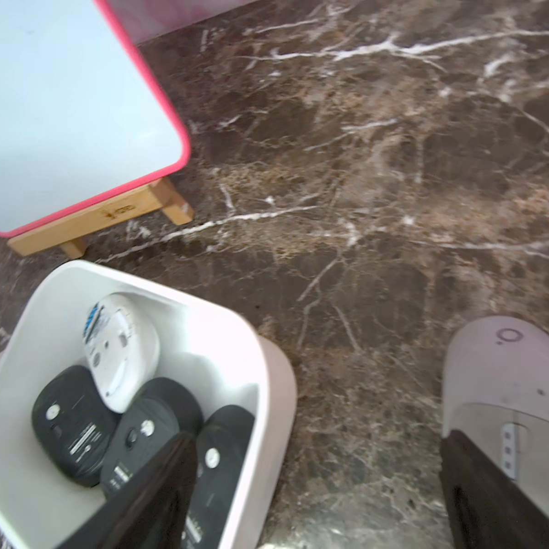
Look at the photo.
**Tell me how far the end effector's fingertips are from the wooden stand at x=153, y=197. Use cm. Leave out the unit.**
23.9

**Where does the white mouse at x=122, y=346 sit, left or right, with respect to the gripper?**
left

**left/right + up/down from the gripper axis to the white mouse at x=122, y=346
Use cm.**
left by 15.3, down by 6.8

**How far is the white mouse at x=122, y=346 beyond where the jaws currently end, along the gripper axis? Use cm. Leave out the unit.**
13.1

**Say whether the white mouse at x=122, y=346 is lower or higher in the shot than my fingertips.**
higher

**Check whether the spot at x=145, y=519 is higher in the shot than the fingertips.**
no

